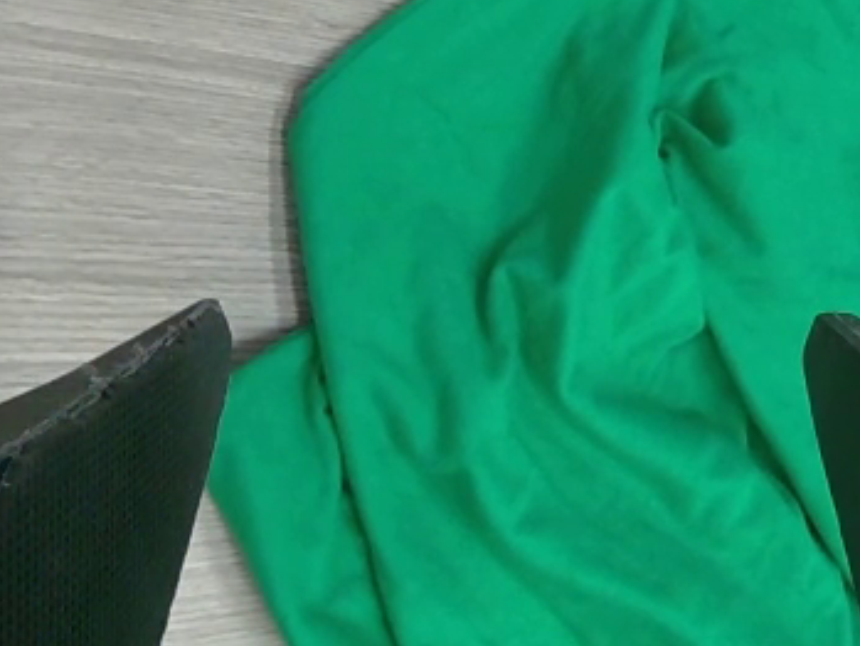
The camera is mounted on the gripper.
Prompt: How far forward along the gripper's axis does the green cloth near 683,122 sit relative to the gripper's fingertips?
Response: 0.178 m.

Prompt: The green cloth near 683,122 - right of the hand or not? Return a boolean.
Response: True

